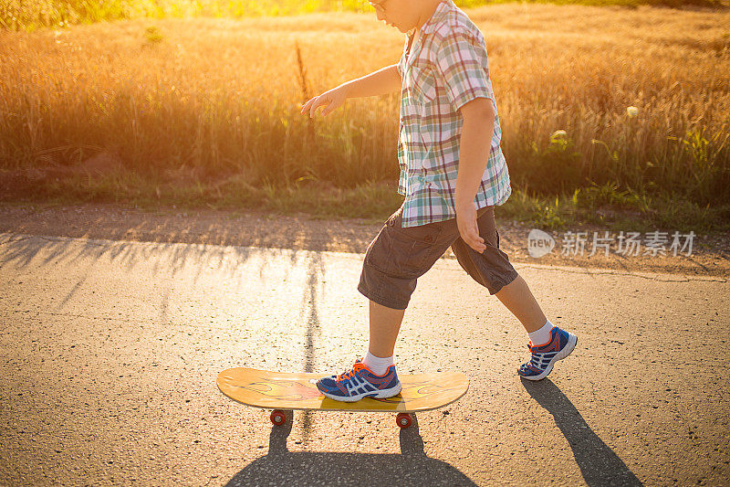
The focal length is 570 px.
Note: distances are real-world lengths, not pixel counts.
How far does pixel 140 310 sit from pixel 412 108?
2178 millimetres

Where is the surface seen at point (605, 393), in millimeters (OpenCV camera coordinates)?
(1132, 704, 2691)

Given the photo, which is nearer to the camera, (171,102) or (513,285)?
(513,285)

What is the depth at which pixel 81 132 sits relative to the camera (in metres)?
6.61

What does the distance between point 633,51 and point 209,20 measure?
43.1ft

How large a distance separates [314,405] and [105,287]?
2069 millimetres

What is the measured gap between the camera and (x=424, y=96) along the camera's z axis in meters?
2.13

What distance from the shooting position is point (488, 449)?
2297mm

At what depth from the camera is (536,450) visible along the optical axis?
2.28 m

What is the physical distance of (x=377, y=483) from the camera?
208cm

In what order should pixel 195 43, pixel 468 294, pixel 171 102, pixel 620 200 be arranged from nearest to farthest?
pixel 468 294 → pixel 620 200 → pixel 171 102 → pixel 195 43

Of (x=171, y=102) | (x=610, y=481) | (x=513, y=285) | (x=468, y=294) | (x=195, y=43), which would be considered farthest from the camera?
(x=195, y=43)

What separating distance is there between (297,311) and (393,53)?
352 inches

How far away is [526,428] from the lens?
2422 millimetres

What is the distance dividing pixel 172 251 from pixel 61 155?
118 inches

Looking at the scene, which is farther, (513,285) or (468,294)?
(468,294)

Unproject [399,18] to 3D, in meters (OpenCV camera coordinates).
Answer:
(0.13, -0.83, 2.12)

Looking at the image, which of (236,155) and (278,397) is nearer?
(278,397)

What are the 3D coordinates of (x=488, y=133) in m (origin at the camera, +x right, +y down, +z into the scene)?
(0.44, -0.39, 2.03)

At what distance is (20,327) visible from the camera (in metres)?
3.20

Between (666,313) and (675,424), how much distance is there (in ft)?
4.07

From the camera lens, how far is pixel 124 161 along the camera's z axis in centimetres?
653

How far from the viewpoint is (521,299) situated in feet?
8.27
